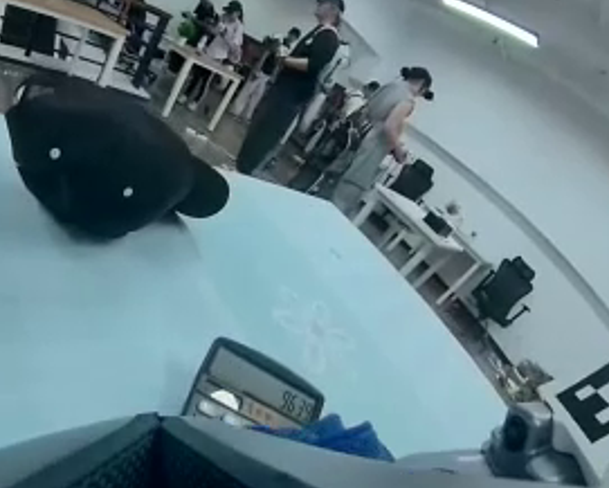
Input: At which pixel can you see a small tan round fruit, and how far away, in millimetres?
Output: can't see any small tan round fruit
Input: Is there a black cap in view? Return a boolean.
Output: true
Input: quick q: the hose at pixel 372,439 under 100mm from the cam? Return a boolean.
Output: not in view
